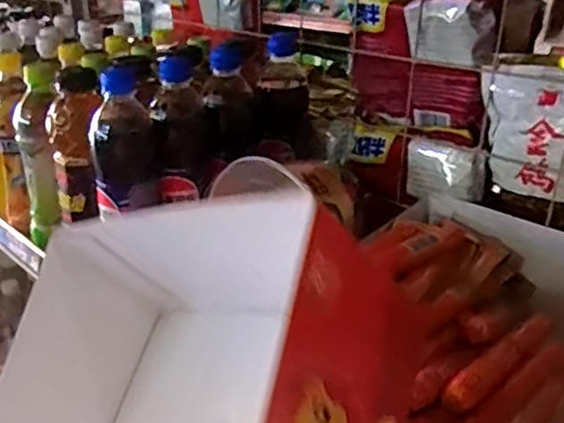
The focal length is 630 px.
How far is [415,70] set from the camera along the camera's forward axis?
2.085 feet

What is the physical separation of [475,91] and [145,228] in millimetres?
377

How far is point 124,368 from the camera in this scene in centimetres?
38.2

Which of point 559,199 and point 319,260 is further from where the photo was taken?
point 559,199

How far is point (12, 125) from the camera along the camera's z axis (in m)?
0.666

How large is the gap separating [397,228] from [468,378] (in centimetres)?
18.8

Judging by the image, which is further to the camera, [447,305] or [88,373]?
[447,305]

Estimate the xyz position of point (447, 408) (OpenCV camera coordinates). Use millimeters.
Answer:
(105, 128, 415)

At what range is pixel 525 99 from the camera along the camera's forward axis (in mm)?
566

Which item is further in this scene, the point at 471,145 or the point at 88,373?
the point at 471,145

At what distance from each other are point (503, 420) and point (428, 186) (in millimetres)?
282

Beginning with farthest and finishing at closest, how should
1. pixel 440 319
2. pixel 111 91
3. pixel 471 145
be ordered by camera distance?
1. pixel 471 145
2. pixel 111 91
3. pixel 440 319

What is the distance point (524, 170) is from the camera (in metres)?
0.588

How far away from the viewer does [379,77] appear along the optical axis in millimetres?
665

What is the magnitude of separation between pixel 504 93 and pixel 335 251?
1.284 ft

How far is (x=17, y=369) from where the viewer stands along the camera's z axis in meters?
0.333

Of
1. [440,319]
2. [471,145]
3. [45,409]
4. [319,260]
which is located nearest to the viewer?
[319,260]

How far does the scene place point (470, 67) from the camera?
23.98 inches

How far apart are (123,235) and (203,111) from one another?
0.922ft

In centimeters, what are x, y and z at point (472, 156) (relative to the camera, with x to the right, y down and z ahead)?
(17.8, -5.1, 63.3)

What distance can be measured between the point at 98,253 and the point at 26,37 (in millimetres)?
633

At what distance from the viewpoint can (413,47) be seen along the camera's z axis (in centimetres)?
62.5

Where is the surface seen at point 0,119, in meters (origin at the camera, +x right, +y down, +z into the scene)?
(-0.316, -0.104, 0.678)
